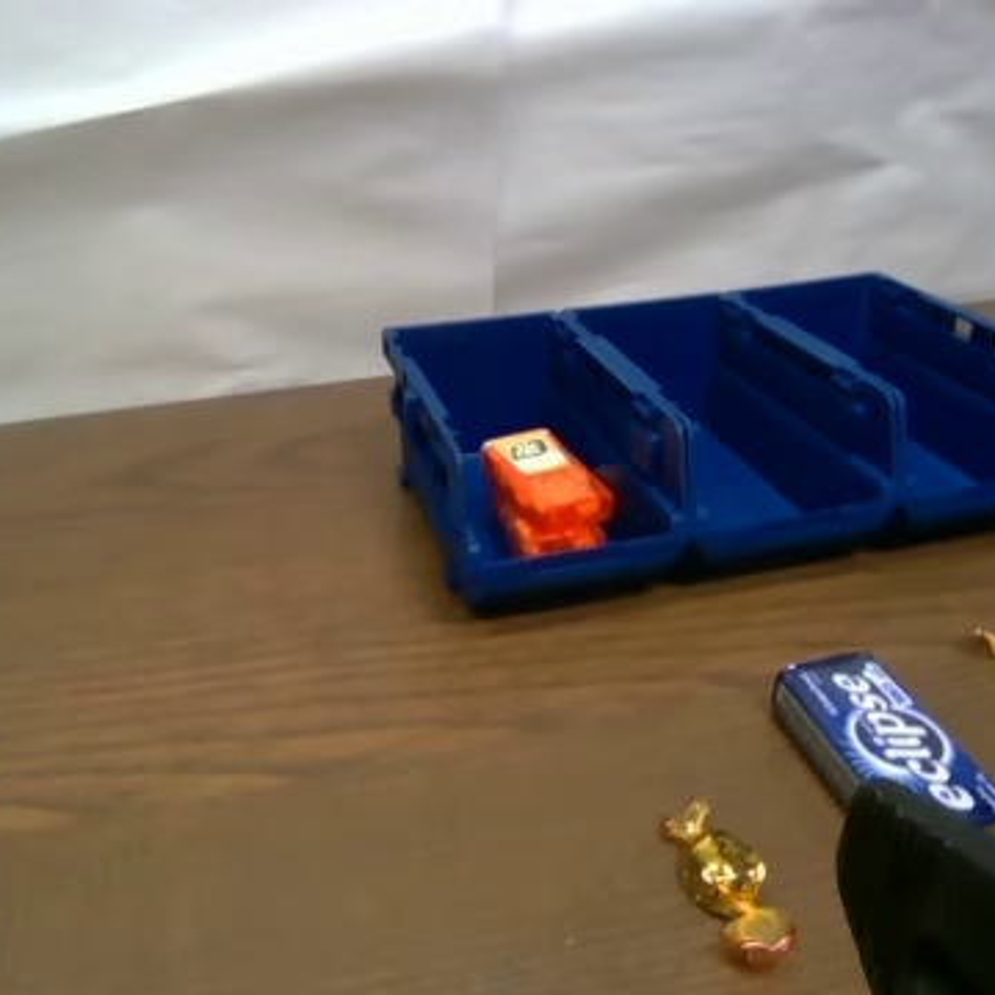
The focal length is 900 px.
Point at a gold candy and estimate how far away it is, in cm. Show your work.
Pixel: (719, 860)
Opposite edges: (699, 903), (762, 863)
Size in pixels = √((762 - 699)² + (903 - 863)²) = 75 px
True size ≈ 2.3 cm
Depth = focal length × true size / size in pixels = 900 × 2.3 / 75 = 27.6 cm
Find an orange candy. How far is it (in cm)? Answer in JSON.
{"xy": [554, 498], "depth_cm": 39.6}
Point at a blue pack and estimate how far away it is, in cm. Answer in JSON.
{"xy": [855, 719], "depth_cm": 30.2}
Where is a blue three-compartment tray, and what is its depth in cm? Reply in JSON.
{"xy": [805, 415], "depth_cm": 44.1}
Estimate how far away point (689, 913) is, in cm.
26.9
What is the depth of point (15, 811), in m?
0.316
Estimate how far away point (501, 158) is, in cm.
57.0
